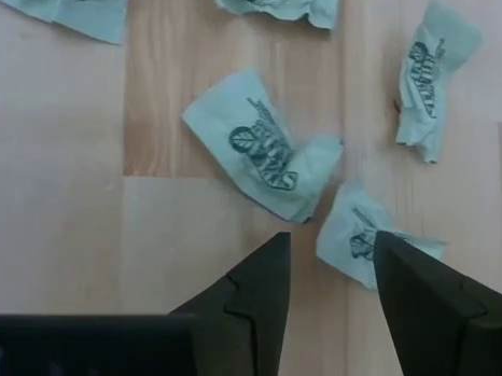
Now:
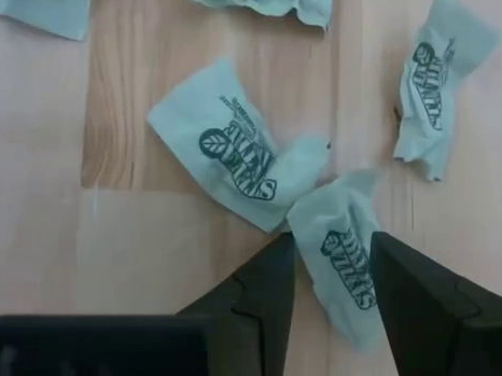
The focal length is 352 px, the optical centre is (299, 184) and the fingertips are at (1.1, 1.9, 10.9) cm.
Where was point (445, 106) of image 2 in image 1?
[438, 97]
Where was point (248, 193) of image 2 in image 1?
[271, 184]
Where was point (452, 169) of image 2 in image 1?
[446, 153]
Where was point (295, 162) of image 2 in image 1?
[313, 156]
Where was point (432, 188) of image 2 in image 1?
[429, 169]
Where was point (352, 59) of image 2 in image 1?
[357, 57]
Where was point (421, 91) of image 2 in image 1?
[418, 84]
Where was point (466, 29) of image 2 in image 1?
[455, 30]
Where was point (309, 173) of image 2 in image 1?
[325, 167]
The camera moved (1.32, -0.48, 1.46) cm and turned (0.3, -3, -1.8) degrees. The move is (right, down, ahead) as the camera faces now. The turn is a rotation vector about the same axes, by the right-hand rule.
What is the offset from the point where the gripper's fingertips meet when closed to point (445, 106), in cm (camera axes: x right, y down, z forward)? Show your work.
In image 1: (438, 97)
Lens distortion: small
Corrected for the turn = (438, 97) rotated by (-0.3, 3, 1.8) degrees = (462, 102)
Parallax in x = 462 − 445 = 17 px
Pixels from centre = 462 − 299 = 163 px
Depth = (focal length × move right − pixels from centre × move ahead) / parallax = (352 × 1.32 − 163 × 1.46) / 17 = (464.64 − 237.98) / 17 = 226.66 / 17 = 13.3 cm
Right of the camera = (x − centre x) × depth / focal length = (445 − 299) × 13.3 / 352 = 5.5 cm
Down from the camera = (y − centre y) × depth / focal length = (106 − 184) × 13.3 / 352 = -2.9 cm
From the fingertips = (right, down, depth) − fingertips = (5.5, -2.9, 13.3) − (1.1, 1.9, 10.9) = (4.4, -4.8, 2.4) cm
Is that point where the fingertips would close? no
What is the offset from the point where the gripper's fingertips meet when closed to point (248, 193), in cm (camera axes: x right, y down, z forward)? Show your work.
In image 1: (271, 184)
Lens distortion: small
Corrected for the turn = (271, 184) rotated by (-0.3, 3, 1.8) degrees = (289, 185)
Parallax in x = 289 − 248 = 41 px
Pixels from centre = 289 − 299 = -10 px
Depth = (focal length × move right − pixels from centre × move ahead) / parallax = (352 × 1.32 − (-10) × 1.46) / 41 = (464.64 − (-14.6)) / 41 = 479.24 / 41 = 11.7 cm
Right of the camera = (x − centre x) × depth / focal length = (248 − 299) × 11.7 / 352 = -1.7 cm
Down from the camera = (y − centre y) × depth / focal length = (193 − 184) × 11.7 / 352 = 0.3 cm
From the fingertips = (right, down, depth) − fingertips = (-1.7, 0.3, 11.7) − (1.1, 1.9, 10.9) = (-2.8, -1.6, 0.8) cm
Is that point where the fingertips would close? maybe
